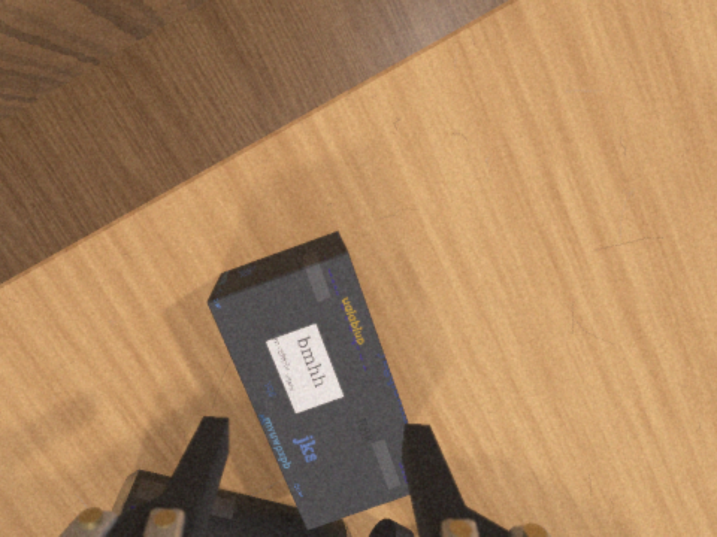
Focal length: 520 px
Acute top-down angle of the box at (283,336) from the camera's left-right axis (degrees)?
about 71°
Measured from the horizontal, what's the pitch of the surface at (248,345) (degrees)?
about 0°
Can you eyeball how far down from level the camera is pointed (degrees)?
about 74°
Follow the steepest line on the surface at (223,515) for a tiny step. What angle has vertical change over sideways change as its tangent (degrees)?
about 79°
